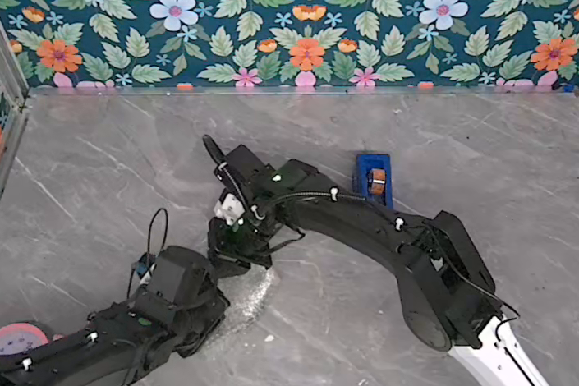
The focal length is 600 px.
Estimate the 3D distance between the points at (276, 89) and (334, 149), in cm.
19.8
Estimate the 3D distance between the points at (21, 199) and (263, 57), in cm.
52.5
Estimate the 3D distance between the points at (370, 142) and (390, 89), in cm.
16.9
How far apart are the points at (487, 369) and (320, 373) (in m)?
0.296
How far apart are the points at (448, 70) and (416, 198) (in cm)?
31.7
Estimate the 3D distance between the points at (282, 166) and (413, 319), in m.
0.264
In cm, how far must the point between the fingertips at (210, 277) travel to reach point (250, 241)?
13.4
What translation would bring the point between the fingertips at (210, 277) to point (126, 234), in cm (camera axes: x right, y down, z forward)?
-15.1, -5.9, 6.4
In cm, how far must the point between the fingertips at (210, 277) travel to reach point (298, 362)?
19.1
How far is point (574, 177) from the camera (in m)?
1.096
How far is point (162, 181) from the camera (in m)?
1.090
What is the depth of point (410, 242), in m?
0.643
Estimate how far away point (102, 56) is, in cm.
119.3
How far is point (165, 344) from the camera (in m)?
0.681
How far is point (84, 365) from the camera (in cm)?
54.9
